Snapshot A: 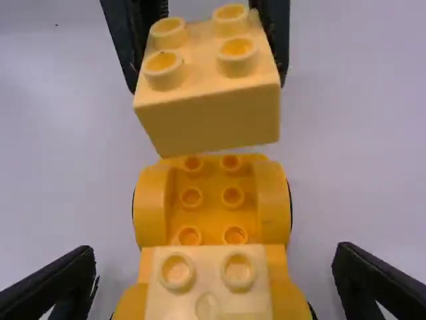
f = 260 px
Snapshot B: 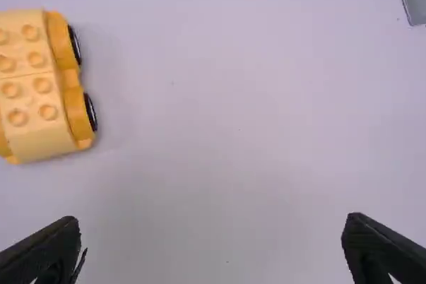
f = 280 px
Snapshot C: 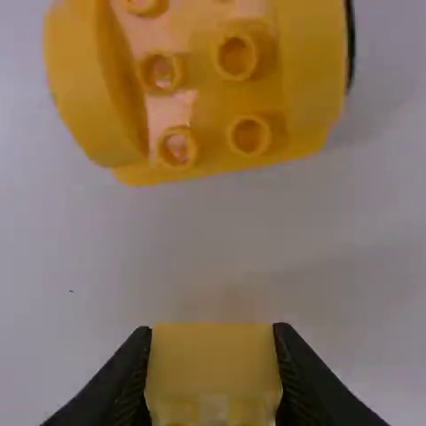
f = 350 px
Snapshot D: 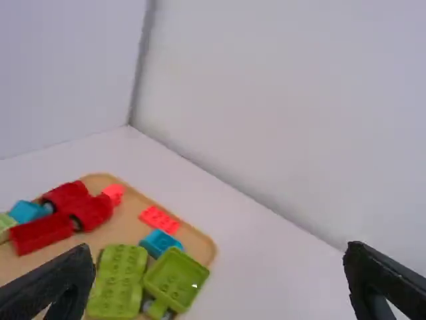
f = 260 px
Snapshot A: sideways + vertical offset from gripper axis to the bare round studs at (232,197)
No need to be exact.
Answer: 1cm right, 2cm up
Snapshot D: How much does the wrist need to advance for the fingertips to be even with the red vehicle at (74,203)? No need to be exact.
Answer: 24cm
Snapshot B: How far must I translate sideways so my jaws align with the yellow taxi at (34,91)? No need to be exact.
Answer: 10cm left
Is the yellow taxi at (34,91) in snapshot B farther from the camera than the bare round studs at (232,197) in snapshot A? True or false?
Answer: True
